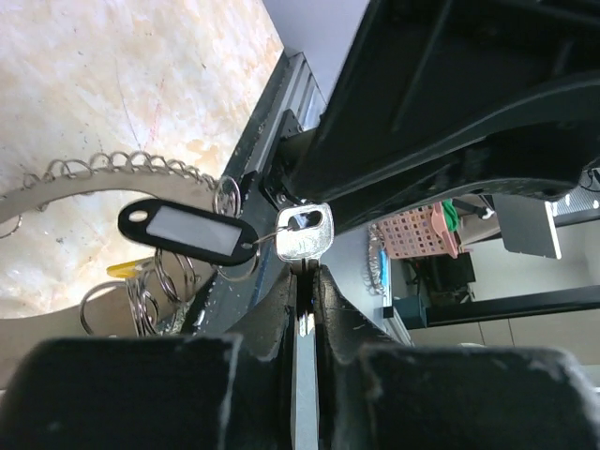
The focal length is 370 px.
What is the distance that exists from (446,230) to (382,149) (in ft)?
2.704

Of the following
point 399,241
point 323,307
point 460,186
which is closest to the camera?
point 323,307

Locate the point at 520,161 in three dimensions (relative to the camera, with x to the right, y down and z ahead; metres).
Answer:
(0.094, -0.028, 0.158)

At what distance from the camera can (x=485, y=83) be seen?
0.119m

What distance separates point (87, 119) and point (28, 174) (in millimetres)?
64

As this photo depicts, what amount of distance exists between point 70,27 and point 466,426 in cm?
32.9

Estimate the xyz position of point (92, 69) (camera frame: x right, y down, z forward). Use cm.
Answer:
(-15.6, -11.4, 26.6)

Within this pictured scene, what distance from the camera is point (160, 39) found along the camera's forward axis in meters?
0.343

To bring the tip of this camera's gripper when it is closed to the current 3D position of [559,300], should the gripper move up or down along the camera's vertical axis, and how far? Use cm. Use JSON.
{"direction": "down", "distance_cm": 64.1}

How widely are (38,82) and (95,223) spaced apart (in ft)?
0.309

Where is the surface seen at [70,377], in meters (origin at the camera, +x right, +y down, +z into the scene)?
(-0.021, 0.013, 0.032)

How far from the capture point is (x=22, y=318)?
0.621 ft

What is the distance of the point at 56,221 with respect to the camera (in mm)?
219

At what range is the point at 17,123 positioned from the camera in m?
0.210

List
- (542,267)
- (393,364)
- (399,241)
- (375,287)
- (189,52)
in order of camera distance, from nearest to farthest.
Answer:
1. (393,364)
2. (189,52)
3. (375,287)
4. (399,241)
5. (542,267)

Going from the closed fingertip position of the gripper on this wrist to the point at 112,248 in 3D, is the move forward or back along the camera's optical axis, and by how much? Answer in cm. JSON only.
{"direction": "forward", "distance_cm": 10.1}

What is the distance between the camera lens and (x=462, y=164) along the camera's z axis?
0.523 feet

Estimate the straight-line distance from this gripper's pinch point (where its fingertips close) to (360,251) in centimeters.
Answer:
64.2

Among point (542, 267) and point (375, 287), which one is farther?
point (542, 267)

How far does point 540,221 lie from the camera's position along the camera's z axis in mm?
913

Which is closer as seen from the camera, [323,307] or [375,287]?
[323,307]

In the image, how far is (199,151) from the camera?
0.362 metres

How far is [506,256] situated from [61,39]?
4546mm

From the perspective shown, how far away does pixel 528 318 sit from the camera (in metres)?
3.183

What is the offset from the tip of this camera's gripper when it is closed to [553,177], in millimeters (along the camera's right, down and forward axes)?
(106, -40, 6)

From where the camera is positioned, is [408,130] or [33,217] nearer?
[408,130]

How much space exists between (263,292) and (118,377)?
37.9 cm
